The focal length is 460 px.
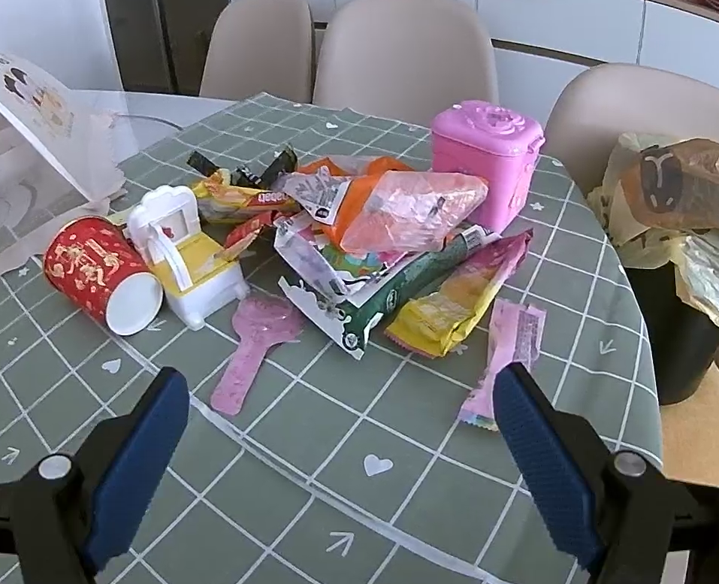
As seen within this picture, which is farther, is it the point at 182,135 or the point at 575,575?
the point at 182,135

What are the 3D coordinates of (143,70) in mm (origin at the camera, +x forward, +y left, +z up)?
(1715, 954, 972)

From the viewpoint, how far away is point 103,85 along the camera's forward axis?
1.804 metres

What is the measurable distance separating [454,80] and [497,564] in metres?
0.982

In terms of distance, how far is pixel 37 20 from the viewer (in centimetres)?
135.9

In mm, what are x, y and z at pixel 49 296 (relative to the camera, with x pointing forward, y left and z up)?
(338, 270, -9)

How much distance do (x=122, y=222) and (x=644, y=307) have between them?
0.518 metres

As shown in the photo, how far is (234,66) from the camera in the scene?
3.801ft

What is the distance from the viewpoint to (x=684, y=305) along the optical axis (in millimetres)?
377

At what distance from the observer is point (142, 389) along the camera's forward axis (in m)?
0.272

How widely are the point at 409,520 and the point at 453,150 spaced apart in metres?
0.269

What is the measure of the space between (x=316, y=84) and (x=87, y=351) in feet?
2.886

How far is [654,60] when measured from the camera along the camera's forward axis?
0.813 meters

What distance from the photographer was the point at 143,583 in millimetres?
181

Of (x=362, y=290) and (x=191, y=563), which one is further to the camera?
(x=362, y=290)

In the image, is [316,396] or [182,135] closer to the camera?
[316,396]

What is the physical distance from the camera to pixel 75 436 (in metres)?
0.242

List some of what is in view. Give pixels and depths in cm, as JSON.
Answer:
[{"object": "green checked tablecloth", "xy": [267, 528], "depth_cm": 21.1}, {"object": "red paper cup", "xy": [98, 276], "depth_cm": 28.1}, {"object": "flat pink wrapper", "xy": [505, 335], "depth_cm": 28.5}]
